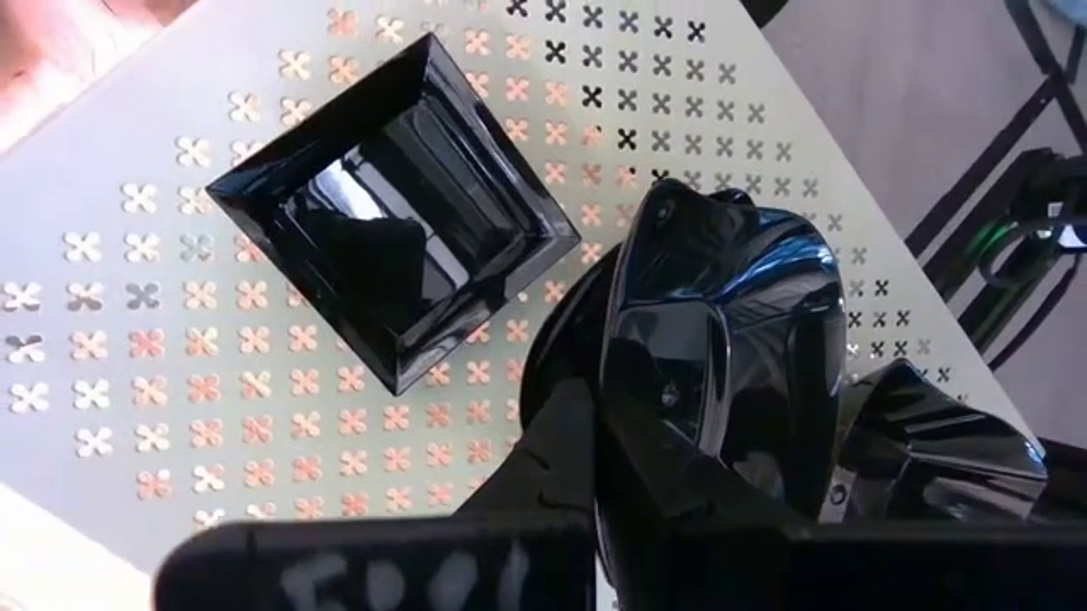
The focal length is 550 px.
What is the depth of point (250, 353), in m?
0.134
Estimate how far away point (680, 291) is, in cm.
13.2
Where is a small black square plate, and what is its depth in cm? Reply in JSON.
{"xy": [394, 206], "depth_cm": 13.4}
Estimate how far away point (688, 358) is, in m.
0.129
